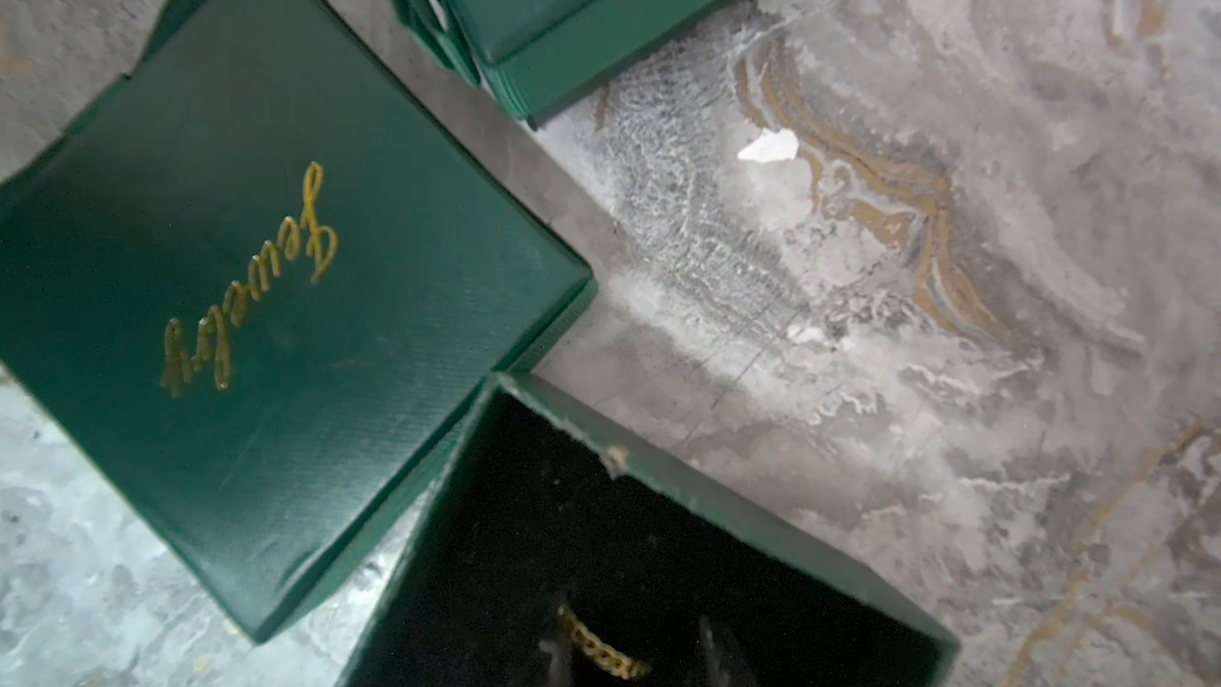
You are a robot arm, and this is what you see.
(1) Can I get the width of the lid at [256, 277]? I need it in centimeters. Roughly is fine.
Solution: About 8 cm.
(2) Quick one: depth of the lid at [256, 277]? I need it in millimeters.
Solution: About 97 mm.
